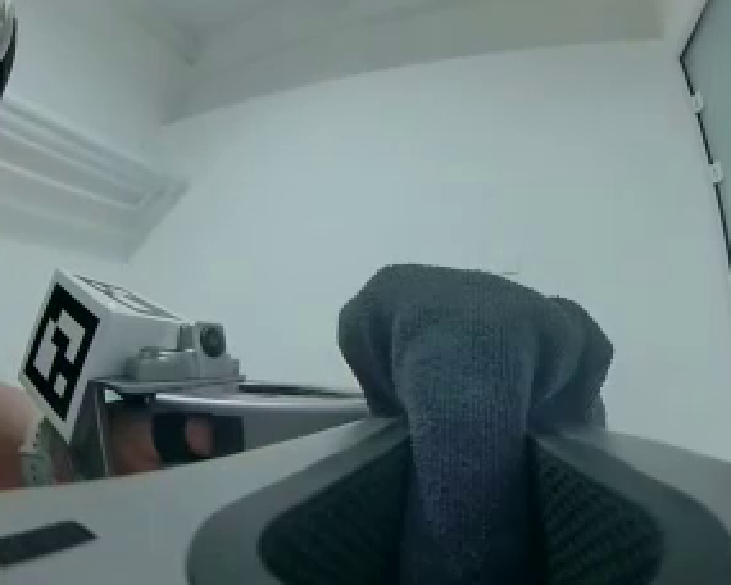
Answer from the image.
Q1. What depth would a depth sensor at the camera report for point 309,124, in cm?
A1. ~197 cm.

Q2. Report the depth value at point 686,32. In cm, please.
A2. ~99 cm.

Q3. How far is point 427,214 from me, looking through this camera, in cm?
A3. ~163 cm.

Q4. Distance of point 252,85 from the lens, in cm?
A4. ~226 cm.

